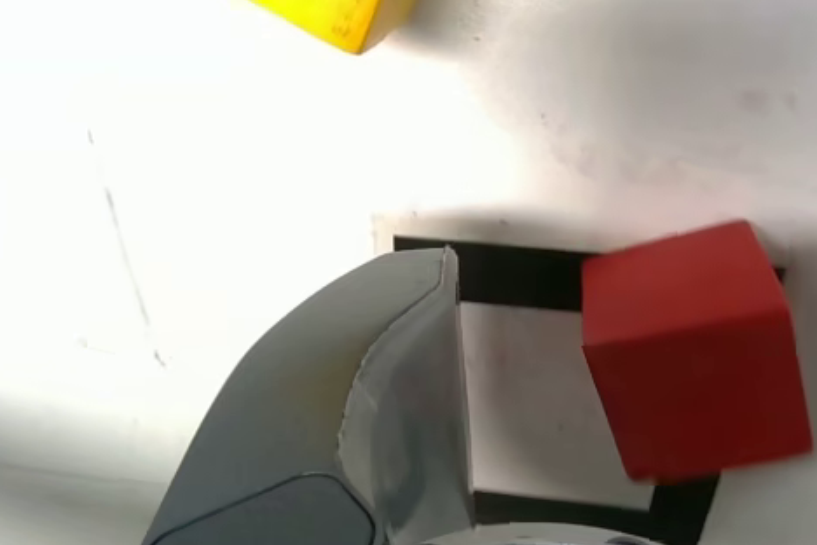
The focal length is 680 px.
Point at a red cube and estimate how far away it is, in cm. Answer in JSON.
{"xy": [688, 336], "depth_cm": 13.3}
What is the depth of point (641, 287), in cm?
15.0
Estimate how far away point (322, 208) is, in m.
0.176
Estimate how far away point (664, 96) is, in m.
0.149
